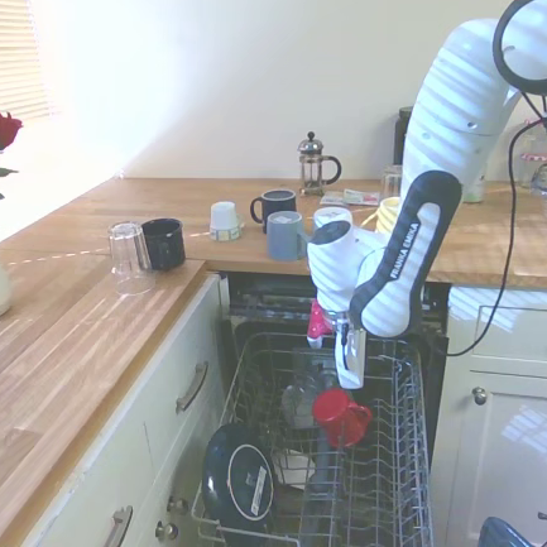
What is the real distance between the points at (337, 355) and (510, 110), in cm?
43.1
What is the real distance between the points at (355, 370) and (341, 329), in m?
0.069
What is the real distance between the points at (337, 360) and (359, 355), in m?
0.053
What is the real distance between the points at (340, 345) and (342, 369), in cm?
4.4
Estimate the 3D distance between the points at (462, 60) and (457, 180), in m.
0.137
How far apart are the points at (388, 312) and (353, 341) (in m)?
0.152
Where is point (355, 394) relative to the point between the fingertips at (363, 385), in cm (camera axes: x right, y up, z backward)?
-2.8, 0.1, 5.8
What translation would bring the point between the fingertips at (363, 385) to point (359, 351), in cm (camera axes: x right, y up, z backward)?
-3.4, 8.8, 10.8
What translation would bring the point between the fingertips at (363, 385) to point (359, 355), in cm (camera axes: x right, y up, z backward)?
-3.5, 8.3, 11.3
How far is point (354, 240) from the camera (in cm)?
76.7
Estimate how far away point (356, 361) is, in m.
0.805
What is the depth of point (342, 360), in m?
0.790
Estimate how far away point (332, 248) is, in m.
0.763
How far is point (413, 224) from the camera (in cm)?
62.9
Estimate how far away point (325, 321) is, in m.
0.852
